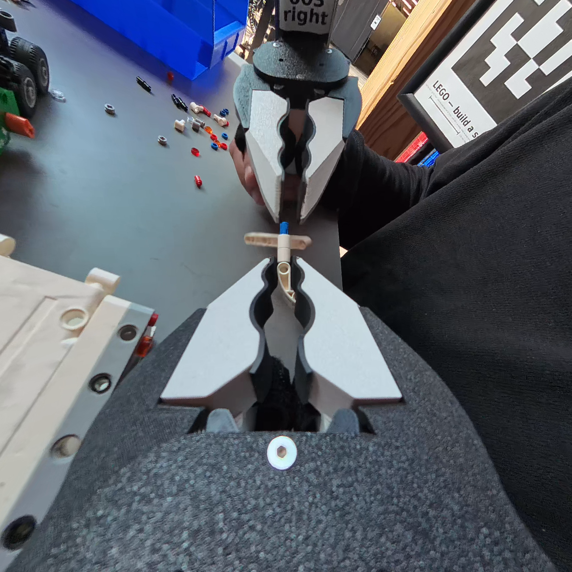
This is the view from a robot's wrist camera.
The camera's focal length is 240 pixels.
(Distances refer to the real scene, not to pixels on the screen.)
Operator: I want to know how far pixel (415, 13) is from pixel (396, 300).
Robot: Just about 77.5 centimeters.
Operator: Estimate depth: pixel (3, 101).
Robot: Looks like 13.7 centimeters.
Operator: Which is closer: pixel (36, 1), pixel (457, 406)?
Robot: Pixel (457, 406) is closest.
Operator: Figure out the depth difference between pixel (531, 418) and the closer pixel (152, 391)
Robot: That's about 7.8 centimeters.
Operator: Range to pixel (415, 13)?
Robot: Depth: 57.9 centimeters.
